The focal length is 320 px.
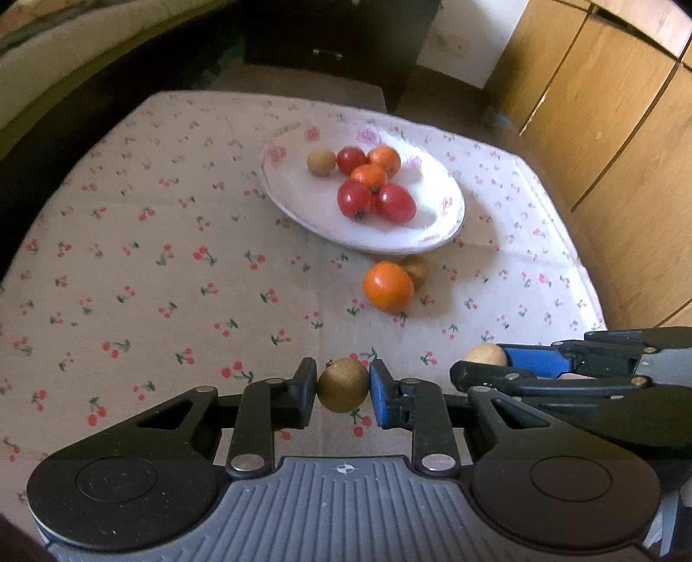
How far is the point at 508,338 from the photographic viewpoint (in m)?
0.24

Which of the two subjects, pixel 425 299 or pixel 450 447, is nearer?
pixel 450 447

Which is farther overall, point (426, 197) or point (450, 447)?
point (426, 197)

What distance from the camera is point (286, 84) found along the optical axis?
42.5cm

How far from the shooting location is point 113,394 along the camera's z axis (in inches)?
5.80

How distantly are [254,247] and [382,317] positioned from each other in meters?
0.11

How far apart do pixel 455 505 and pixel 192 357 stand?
0.559 ft

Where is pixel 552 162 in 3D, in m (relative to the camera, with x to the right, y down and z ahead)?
(0.663, -0.415, 0.817)

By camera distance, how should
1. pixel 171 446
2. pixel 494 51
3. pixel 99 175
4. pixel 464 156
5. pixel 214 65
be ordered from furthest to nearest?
pixel 494 51 → pixel 214 65 → pixel 464 156 → pixel 99 175 → pixel 171 446

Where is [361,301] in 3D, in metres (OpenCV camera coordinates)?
(0.011, 0.006, 0.230)

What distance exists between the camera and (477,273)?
0.28m

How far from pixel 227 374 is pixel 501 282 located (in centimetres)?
24.5

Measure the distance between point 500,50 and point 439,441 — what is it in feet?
5.25

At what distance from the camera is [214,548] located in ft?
0.12

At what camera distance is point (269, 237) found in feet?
0.79

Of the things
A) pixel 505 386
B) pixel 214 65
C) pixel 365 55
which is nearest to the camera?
pixel 505 386

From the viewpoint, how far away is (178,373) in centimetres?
16.8

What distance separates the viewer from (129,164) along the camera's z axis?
244 mm

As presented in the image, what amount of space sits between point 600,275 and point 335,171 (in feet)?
2.46

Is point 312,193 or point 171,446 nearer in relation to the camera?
point 171,446

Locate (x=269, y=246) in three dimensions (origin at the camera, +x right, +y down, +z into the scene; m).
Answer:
(-0.057, -0.034, 0.235)

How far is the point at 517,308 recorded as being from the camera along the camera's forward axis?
0.27m

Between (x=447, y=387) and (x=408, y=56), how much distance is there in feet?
3.33
